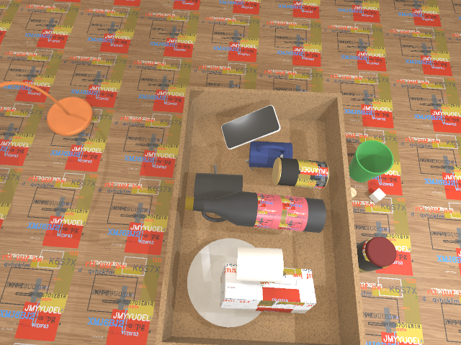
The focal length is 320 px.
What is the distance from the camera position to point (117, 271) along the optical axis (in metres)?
0.775

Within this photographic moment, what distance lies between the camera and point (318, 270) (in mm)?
778

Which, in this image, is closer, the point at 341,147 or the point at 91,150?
the point at 341,147

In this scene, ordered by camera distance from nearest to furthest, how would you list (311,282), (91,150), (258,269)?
(258,269)
(311,282)
(91,150)

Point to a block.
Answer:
(377, 195)

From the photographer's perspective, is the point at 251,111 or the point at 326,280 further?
the point at 251,111

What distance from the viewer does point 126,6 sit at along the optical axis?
1103mm

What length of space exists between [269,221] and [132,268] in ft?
1.163

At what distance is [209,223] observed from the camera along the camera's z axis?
818 mm

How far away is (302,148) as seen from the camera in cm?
90.2

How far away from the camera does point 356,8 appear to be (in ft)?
3.644

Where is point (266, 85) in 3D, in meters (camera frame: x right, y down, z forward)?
(0.109, -0.266, 0.986)

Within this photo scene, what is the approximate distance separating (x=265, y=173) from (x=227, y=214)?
230 mm

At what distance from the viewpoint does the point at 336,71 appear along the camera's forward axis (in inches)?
39.70

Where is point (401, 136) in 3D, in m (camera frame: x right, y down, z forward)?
(0.488, -0.104, 0.924)

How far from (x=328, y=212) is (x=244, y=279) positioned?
320 millimetres

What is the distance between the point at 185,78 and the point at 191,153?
257 mm

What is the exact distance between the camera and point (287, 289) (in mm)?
671

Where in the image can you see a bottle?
(264, 210)
